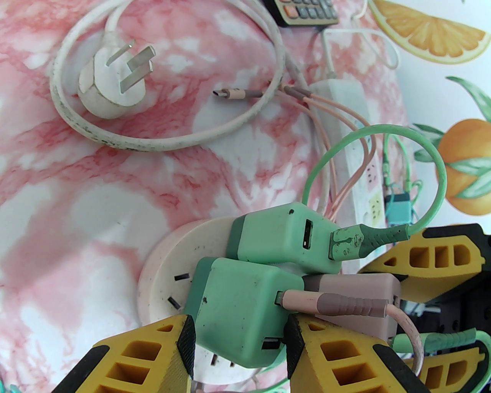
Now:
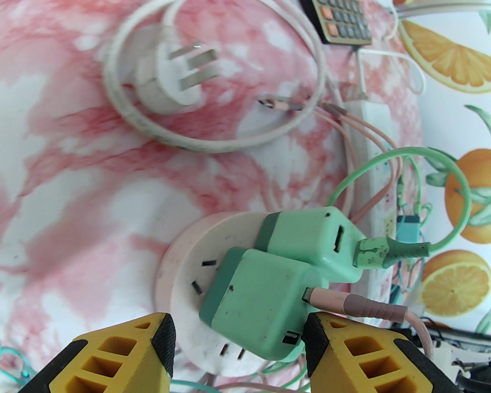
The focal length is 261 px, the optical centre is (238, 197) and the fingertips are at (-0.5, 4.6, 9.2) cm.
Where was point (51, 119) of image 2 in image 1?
[10, 139]
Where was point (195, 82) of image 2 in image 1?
[134, 82]
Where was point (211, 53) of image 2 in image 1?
[150, 50]
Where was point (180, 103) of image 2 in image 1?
[122, 104]
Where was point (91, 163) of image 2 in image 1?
[48, 175]
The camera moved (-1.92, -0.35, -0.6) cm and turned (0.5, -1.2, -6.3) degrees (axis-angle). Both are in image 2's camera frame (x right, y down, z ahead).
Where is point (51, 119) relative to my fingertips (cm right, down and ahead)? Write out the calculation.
Same point in image 1: (10, 139)
Lens distortion: too large to triangulate
Depth by eye ≈ 9.4 cm
Right of the camera ≈ -9.0 cm
Down from the camera ≈ -3.7 cm
Offset = (right, down, depth) − fingertips = (-9.0, -3.7, 9.4) − (-0.5, 4.6, 9.2) = (-8.5, -8.3, 0.2) cm
Would the fingertips close on that exact spot? no
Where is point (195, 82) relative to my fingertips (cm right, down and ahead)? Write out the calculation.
Same point in image 1: (134, 82)
Lens distortion: too large to triangulate
Depth by eye ≈ 10.8 cm
Right of the camera ≈ -1.9 cm
Down from the camera ≈ -5.2 cm
Offset = (right, down, depth) − fingertips = (-1.9, -5.2, 10.8) − (-0.5, 4.6, 9.2) = (-1.4, -9.8, 1.6) cm
Would the fingertips close on that exact spot? no
